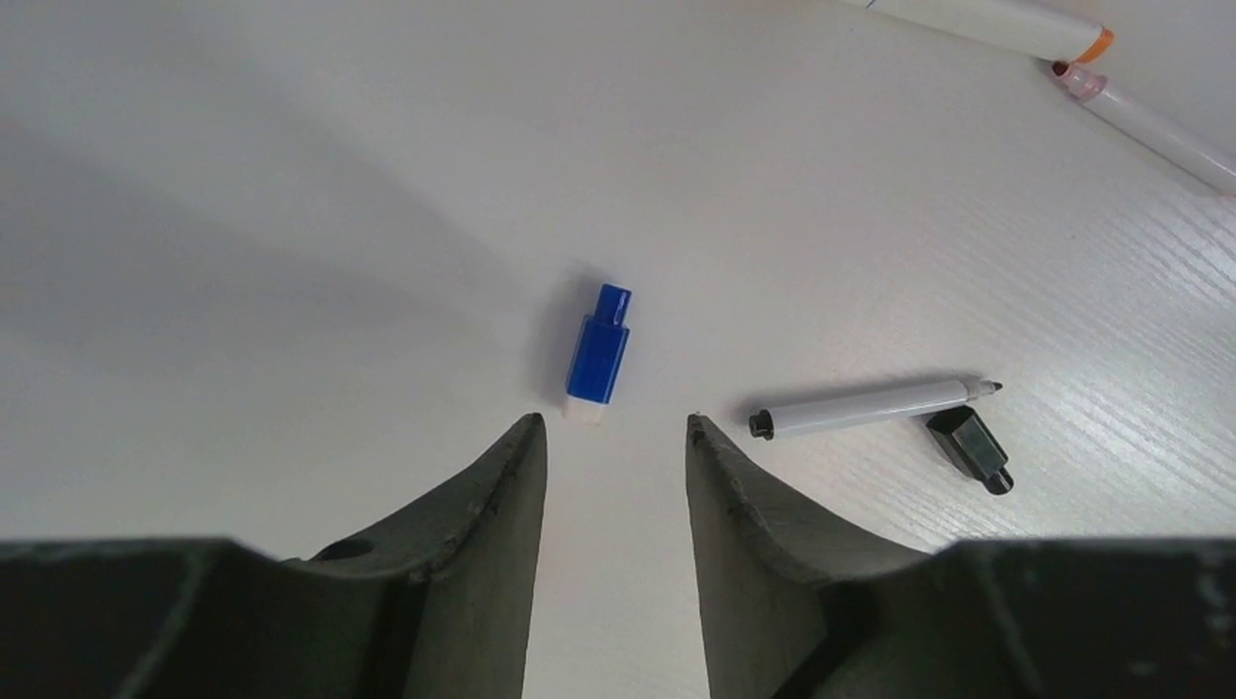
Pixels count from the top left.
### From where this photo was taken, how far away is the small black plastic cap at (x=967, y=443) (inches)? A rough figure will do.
8 in or so.

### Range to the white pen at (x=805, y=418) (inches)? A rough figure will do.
The camera is 8 in from the white pen at (x=805, y=418).

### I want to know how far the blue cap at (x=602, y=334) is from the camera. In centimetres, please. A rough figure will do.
It's about 18 cm away.

